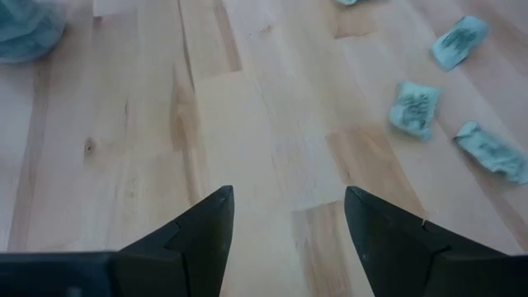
**How far am I from the small pale green paper sachet at x=503, y=160, measured at the fingertips? In cm, please. Return JSON.**
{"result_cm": 16.3}

